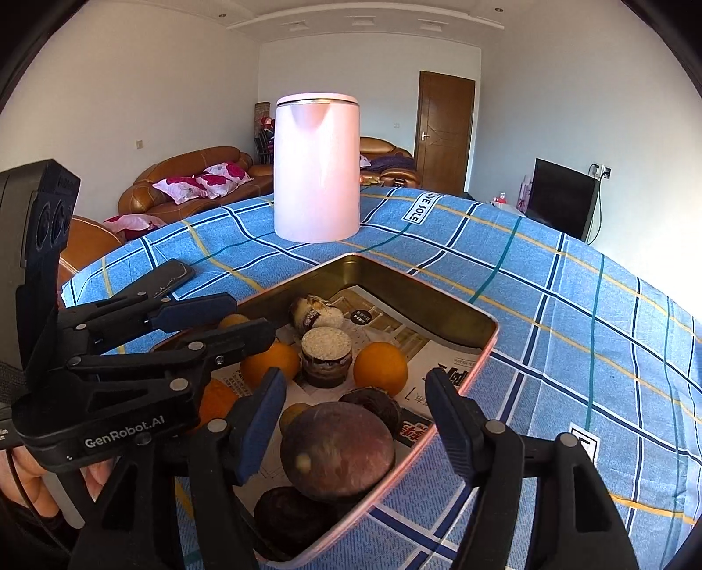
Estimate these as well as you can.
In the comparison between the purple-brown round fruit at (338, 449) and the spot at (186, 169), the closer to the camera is the purple-brown round fruit at (338, 449).
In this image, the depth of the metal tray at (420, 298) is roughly 21.9 cm.
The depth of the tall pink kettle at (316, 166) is 32.2 cm.
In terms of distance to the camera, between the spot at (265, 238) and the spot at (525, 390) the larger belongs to the spot at (265, 238).
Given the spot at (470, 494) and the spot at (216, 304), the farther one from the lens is the spot at (216, 304).
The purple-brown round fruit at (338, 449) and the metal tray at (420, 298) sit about 15.3 cm from each other.
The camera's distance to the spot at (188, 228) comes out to 35.2 cm.
